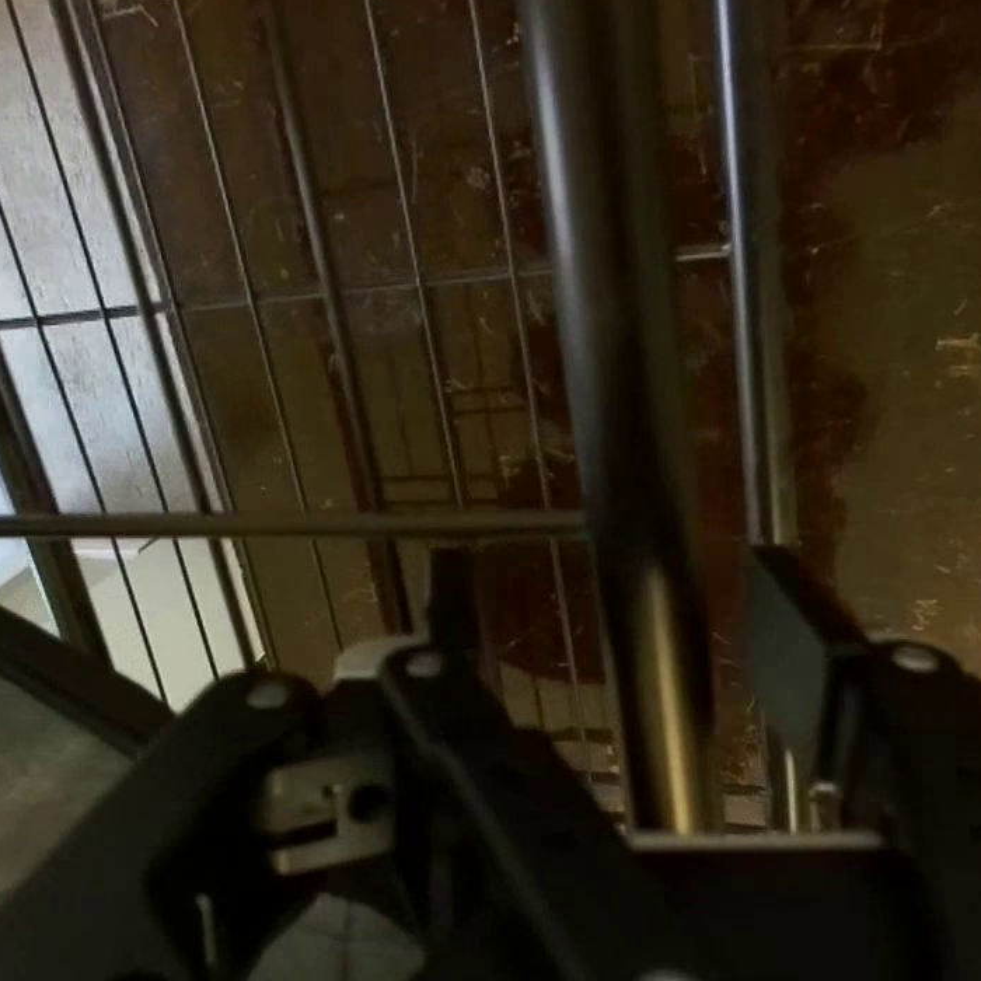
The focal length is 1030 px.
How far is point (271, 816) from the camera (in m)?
0.11
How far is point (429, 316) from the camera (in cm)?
49.0
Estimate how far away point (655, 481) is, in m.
0.12
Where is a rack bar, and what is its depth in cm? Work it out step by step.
Pixel: (614, 355)
Edge pixels: (571, 405), (683, 395)
Apparent span = √((683 − 571)² + (405 − 395)²) = 112 px
Real span ≈ 1.3 cm
Depth = focal length × real span ÷ apparent span = 1030 × 1.3 ÷ 112 = 12.0 cm
